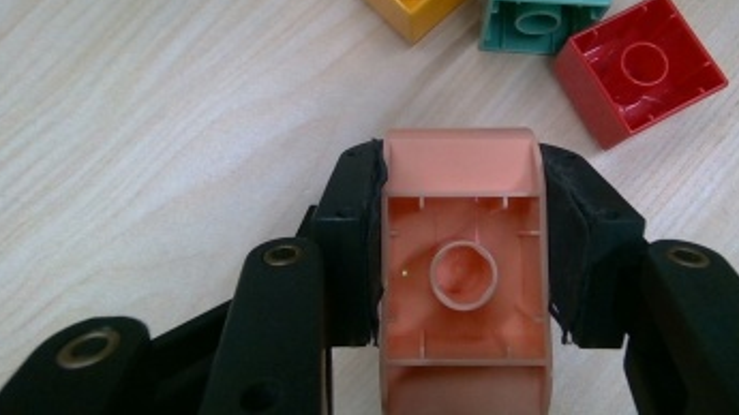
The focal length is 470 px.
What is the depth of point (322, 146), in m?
0.15
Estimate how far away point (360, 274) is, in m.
0.08
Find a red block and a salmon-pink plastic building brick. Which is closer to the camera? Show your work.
Red block: at (635, 67), depth ≈ 13.3 cm
Salmon-pink plastic building brick: at (465, 356), depth ≈ 8.6 cm
Compare the depths: 8.6 < 13.3
Answer: salmon-pink plastic building brick
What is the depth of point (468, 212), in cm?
9.2
